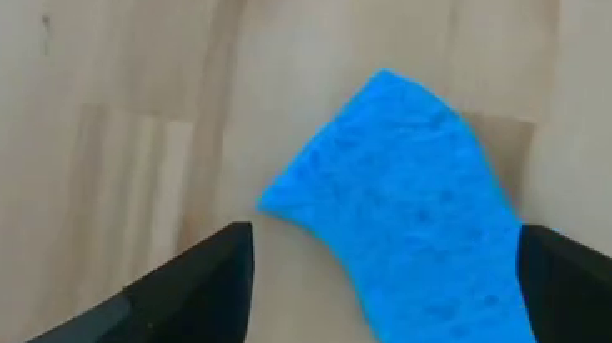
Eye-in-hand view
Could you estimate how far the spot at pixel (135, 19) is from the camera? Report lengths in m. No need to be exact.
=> 0.20 m
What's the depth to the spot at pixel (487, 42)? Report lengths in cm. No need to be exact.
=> 21 cm
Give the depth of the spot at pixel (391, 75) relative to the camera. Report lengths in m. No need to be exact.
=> 0.19 m
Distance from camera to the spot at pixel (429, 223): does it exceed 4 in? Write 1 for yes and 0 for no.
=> 1
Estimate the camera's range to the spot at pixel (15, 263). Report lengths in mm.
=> 188 mm
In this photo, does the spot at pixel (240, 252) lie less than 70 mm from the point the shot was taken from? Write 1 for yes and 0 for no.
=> 0
